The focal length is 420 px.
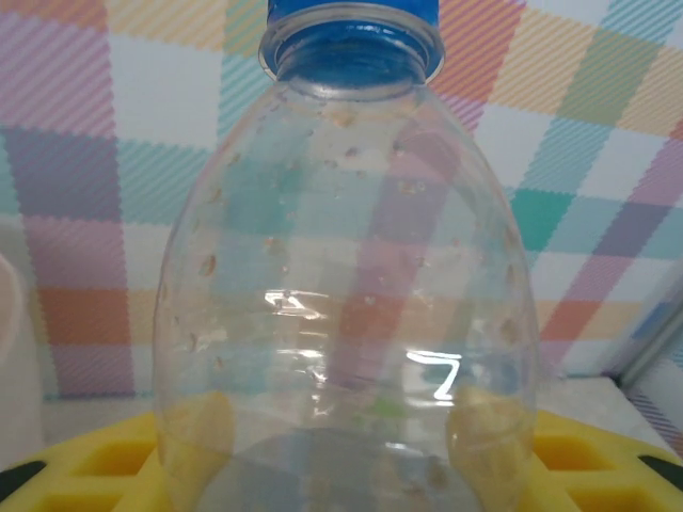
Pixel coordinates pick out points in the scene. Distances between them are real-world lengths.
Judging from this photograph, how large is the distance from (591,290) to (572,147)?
27.4cm

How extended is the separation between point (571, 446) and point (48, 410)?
60.2 centimetres

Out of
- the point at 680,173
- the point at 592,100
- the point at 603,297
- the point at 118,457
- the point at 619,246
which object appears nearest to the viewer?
the point at 118,457

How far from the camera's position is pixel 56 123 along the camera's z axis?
0.36 m

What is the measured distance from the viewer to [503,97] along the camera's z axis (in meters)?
0.43

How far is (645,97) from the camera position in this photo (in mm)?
467

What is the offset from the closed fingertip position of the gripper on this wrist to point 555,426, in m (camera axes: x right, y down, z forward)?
(0.040, -0.004, -0.016)

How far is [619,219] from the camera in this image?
1.875ft

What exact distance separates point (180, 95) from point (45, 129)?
4.69 inches

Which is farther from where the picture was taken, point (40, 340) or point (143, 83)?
point (40, 340)

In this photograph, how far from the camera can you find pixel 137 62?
342 millimetres

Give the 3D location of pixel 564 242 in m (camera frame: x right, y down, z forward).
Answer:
(0.315, -0.020, 0.575)

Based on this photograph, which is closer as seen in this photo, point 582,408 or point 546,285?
point 546,285

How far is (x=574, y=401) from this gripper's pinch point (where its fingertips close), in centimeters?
76.0

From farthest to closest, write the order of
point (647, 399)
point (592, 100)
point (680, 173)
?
1. point (647, 399)
2. point (680, 173)
3. point (592, 100)

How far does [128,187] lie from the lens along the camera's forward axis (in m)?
0.40

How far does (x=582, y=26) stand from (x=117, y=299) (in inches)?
22.14

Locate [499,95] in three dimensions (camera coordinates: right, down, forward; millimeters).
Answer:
(169, -166, 427)

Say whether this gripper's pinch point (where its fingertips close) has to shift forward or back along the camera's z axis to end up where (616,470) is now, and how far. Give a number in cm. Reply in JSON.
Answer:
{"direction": "back", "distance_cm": 2.9}

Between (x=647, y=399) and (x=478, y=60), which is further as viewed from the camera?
(x=647, y=399)

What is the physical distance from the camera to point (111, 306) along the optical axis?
476mm

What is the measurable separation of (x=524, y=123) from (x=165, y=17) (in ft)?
1.20

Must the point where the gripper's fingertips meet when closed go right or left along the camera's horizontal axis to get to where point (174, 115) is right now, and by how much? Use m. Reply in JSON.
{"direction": "left", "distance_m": 0.145}

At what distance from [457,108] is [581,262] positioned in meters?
0.34

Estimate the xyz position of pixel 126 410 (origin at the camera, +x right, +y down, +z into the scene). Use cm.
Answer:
(-4.0, 3.0, 8.0)

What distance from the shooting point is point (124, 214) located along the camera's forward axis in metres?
0.42

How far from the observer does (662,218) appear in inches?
23.19
